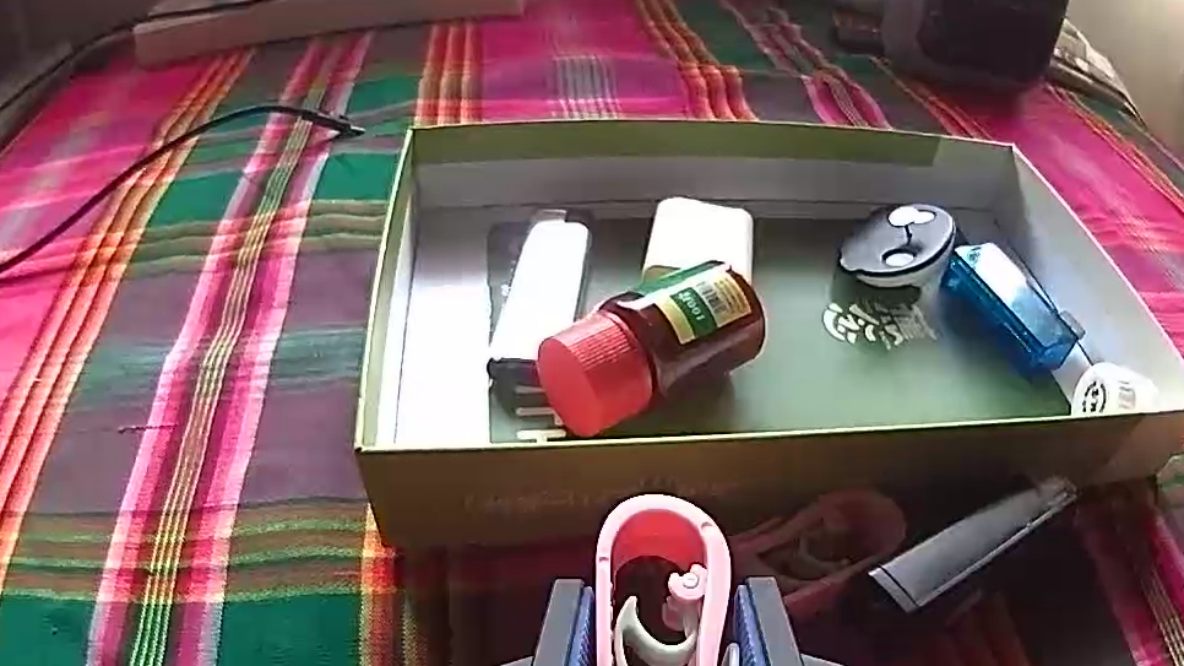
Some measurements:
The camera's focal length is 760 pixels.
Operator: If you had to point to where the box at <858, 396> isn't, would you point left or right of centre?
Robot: left
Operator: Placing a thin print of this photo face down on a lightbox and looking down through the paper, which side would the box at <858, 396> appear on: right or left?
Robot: left
